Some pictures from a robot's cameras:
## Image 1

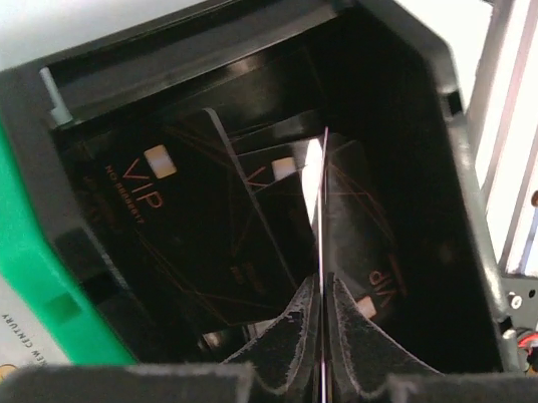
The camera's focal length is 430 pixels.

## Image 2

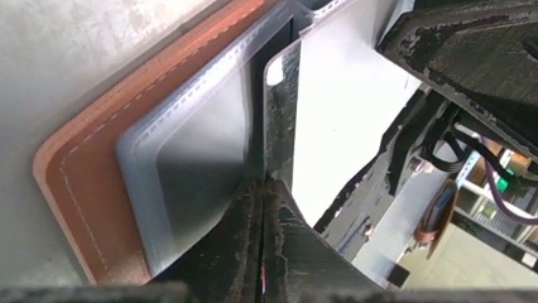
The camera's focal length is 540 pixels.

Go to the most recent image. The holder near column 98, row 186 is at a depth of 10.0cm.
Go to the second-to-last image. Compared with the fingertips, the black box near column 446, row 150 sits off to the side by 3.9cm right.
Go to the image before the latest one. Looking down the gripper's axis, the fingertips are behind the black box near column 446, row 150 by 2.8cm.
